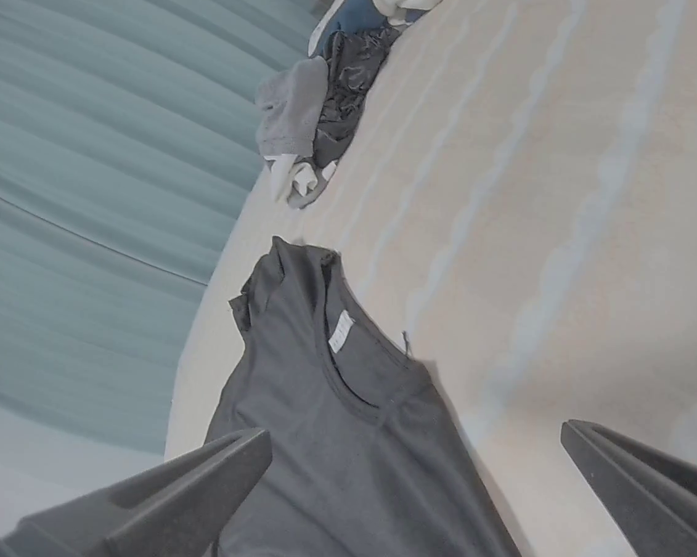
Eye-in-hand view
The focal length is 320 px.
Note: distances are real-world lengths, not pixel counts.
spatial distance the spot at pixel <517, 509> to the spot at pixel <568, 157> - 6.5 inches
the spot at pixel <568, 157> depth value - 5.1 inches
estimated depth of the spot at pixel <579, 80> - 5.3 inches
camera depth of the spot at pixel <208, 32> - 48.1 inches
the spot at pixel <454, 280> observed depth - 6.9 inches
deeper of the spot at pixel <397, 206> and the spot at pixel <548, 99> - The spot at pixel <397, 206>
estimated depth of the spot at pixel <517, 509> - 3.9 inches
